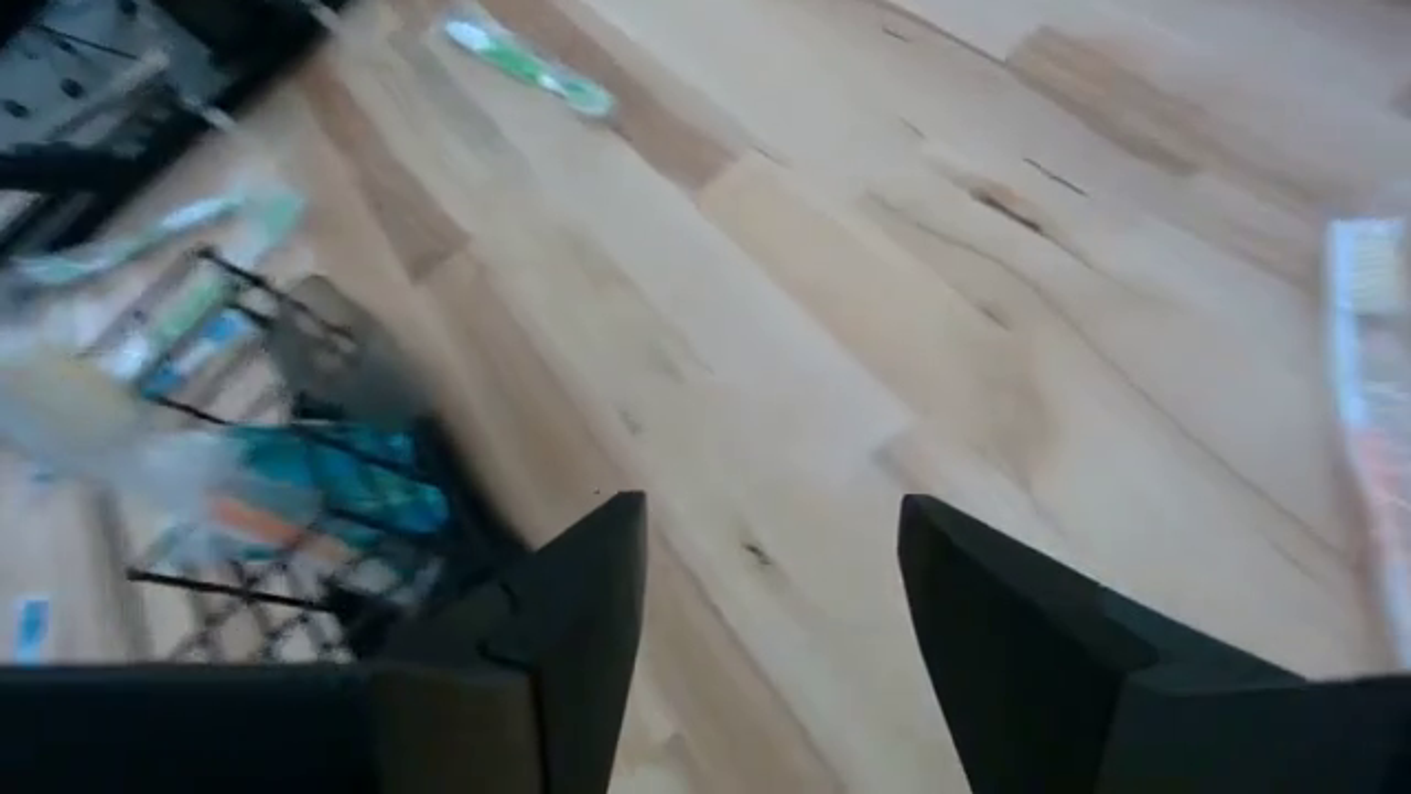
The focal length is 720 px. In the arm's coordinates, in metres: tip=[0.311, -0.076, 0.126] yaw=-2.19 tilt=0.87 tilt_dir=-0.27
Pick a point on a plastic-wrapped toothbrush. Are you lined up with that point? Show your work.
Plastic-wrapped toothbrush: pixel (492, 43)
Spot straight below the gripper: (901, 636)
Offset right in the picture ≈ -0.202 m
Offset up in the picture ≈ 0.349 m
Picture right, in the arm's axes = (cos(yaw), sin(yaw)) = (cos(-2.19), sin(-2.19)) = (-0.580, -0.814)
Picture up, in the arm's axes = (-sin(yaw), cos(yaw)) = (0.814, -0.580)
Move = offset right × picture right + offset up × picture up = -0.202 × (-0.580, -0.814) + 0.349 × (0.814, -0.580) = (0.401, -0.038) m
New position = tip + move = (0.311, -0.076) + (0.401, -0.038) = (0.712, -0.114) m
Length of the move = √(0.401² + (-0.038)²) = 0.403 m
Lined up (within 0.02 m)? 0.403 ≥ 0.02, so no
